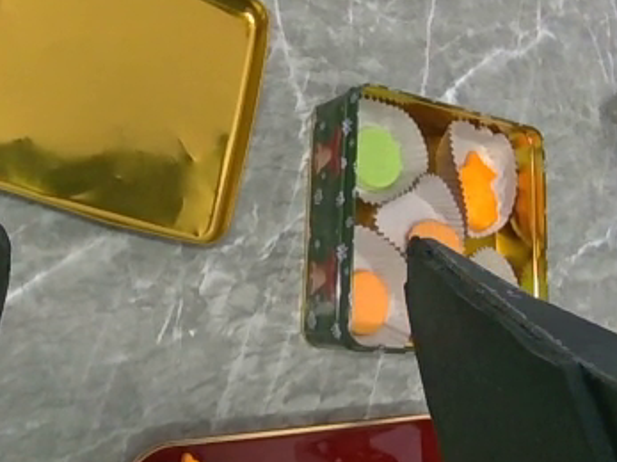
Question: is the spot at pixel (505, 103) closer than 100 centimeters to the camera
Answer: Yep.

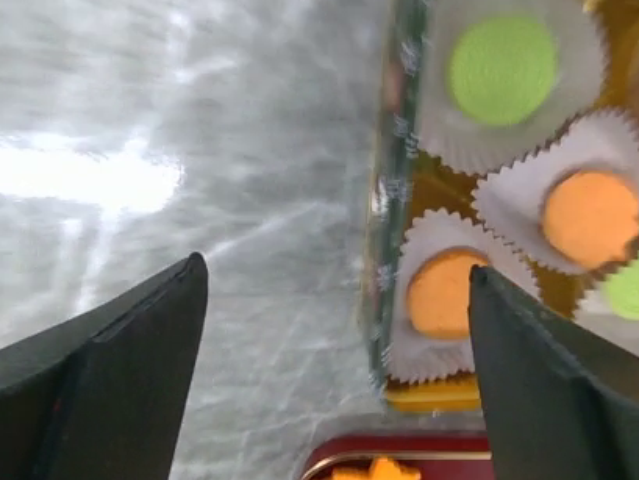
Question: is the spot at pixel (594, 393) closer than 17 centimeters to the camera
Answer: Yep.

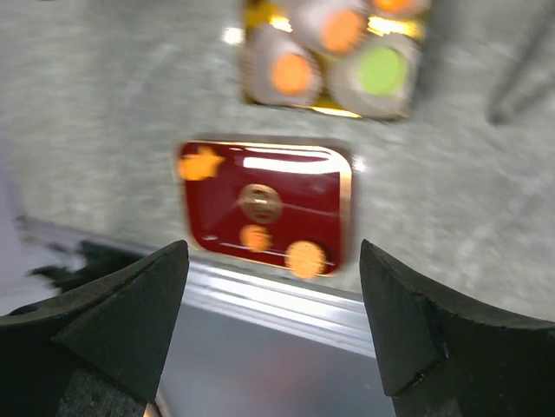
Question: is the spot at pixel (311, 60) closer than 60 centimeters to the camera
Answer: Yep.

